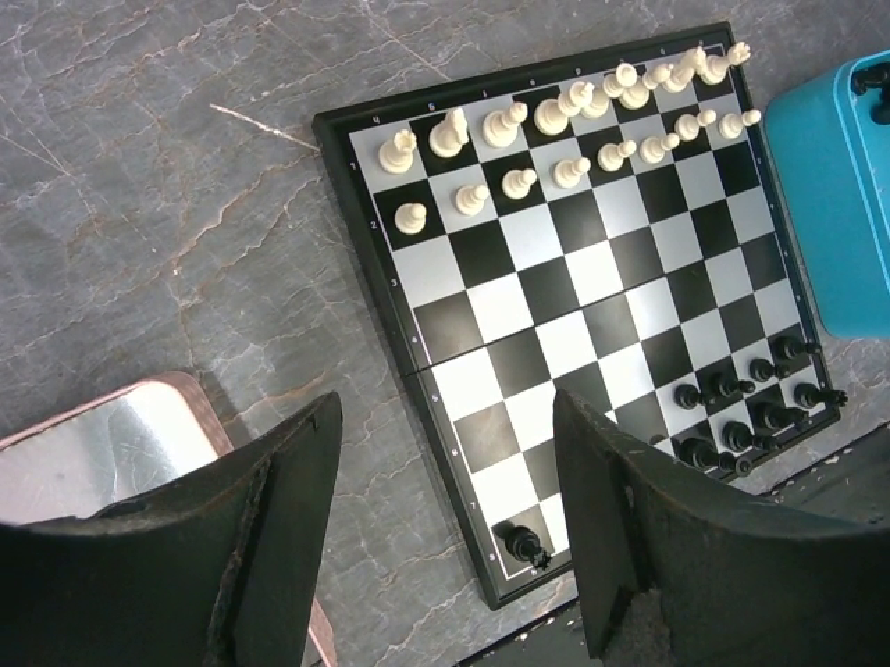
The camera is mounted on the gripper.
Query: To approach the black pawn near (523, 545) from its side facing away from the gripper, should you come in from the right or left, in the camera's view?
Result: right
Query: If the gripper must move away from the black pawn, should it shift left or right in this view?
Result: left
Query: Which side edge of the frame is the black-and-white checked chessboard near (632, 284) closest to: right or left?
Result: right
